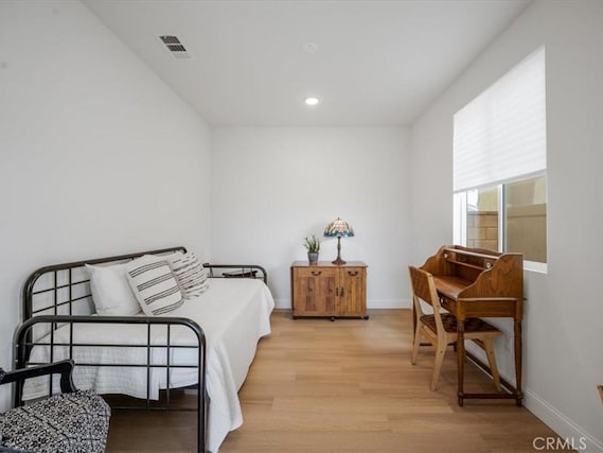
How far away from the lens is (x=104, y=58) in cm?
213

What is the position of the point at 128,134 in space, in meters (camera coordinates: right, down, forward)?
(-1.34, -0.72, 2.40)

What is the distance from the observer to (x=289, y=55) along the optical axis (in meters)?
2.41

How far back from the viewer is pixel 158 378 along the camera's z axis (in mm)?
1573

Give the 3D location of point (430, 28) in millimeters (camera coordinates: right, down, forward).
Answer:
(894, -1367, 2040)

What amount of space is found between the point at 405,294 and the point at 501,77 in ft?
9.33

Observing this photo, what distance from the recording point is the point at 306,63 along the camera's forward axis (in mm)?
2516

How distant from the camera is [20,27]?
61.4 inches

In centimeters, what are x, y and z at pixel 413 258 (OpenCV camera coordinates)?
(152, 43, 401)

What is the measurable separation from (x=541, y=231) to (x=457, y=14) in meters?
1.49

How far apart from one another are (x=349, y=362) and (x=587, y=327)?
1.63 m

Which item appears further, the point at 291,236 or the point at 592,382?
the point at 291,236

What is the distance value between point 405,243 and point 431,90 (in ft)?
6.45

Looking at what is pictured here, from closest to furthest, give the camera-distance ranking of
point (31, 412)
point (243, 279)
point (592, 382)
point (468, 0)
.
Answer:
point (31, 412), point (592, 382), point (468, 0), point (243, 279)

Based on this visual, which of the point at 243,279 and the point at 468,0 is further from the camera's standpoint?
the point at 243,279

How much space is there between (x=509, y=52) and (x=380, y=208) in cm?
235

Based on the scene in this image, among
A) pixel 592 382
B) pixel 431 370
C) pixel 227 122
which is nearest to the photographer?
pixel 592 382

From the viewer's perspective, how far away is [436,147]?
10.9 feet

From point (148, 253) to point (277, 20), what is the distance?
2.08 m

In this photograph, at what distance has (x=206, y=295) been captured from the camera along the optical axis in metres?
2.56

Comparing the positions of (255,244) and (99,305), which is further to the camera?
(255,244)

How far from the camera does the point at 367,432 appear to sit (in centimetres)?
168

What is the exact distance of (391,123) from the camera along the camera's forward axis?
157 inches
